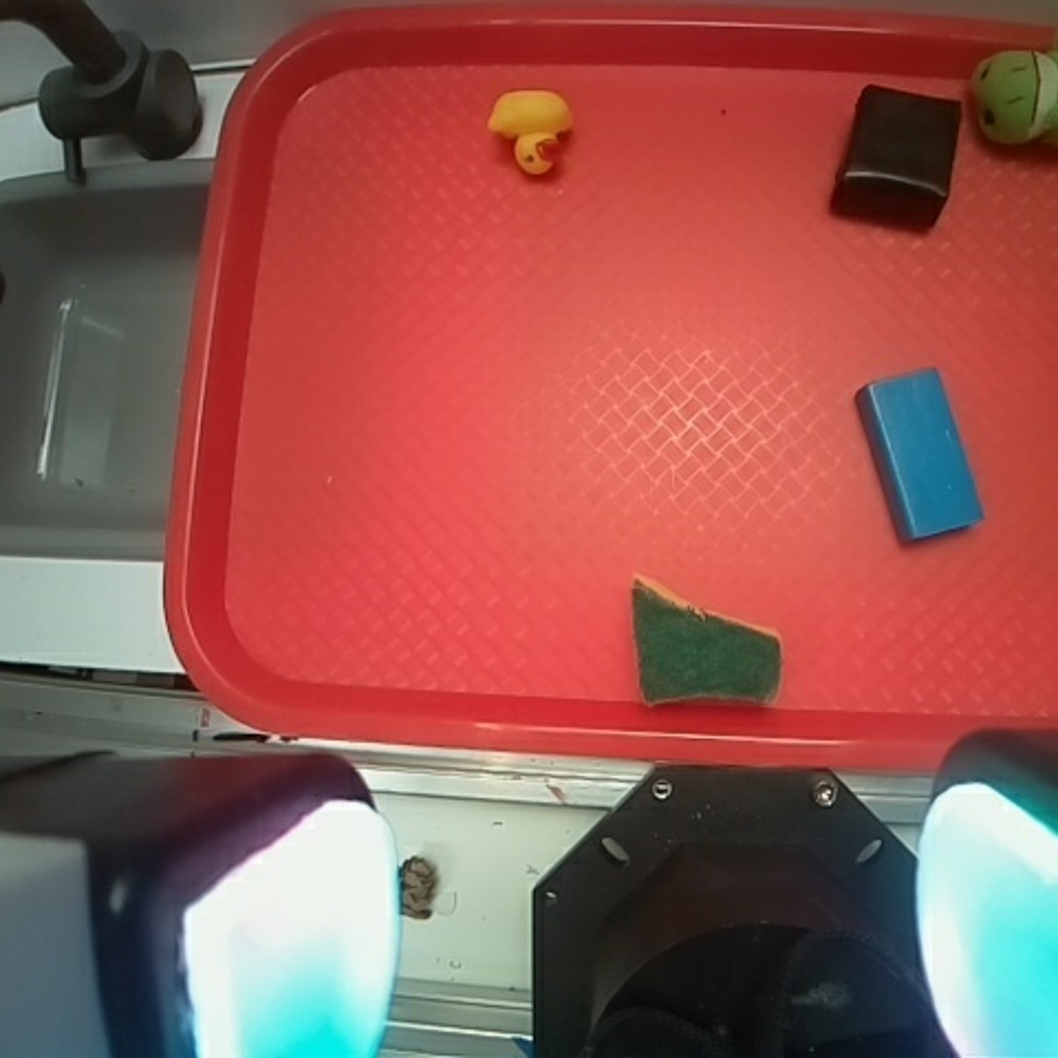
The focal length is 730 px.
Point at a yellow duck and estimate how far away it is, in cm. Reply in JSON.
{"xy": [534, 131], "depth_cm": 29.7}
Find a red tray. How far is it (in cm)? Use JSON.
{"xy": [516, 441], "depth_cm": 30.1}
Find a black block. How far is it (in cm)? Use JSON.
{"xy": [893, 157], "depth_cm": 28.7}
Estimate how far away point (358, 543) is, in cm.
30.1
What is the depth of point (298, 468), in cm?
30.5
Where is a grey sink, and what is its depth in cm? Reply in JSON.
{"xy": [76, 375], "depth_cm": 31.5}
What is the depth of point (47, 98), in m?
0.289
